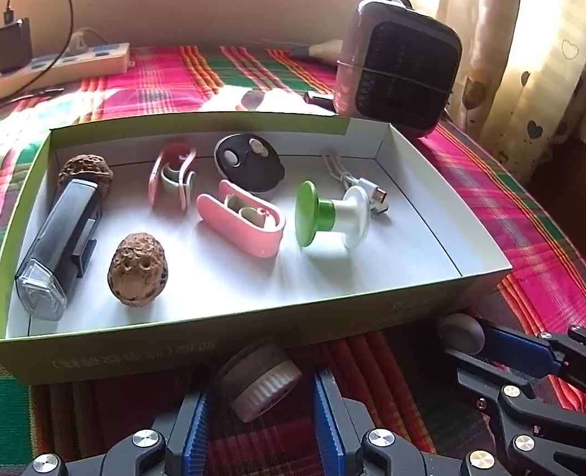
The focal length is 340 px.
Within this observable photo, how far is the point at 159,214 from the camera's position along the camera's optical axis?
0.567 ft

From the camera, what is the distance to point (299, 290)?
15.9 cm

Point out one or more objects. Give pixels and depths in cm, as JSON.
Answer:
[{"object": "ribbed cap", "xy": [262, 379], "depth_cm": 9.9}, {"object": "box", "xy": [206, 347], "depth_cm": 10.9}]

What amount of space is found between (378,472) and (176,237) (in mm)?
139

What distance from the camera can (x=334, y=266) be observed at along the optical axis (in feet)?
0.574

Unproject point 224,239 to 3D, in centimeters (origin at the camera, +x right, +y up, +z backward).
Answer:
(-3.5, 0.0, -17.0)

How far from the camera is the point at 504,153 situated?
0.795m

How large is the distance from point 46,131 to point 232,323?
247 millimetres

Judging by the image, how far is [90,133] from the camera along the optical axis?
17.3 cm

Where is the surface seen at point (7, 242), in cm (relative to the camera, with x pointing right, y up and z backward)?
(-11.0, 0.3, -9.8)

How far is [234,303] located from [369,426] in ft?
0.274

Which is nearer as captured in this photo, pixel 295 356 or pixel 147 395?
pixel 147 395

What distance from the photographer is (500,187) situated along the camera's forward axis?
0.335 metres

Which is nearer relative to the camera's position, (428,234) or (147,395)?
(147,395)

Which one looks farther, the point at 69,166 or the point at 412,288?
the point at 69,166

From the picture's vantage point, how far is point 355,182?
0.218 metres

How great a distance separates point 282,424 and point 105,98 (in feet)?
1.030

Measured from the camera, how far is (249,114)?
20.8 centimetres
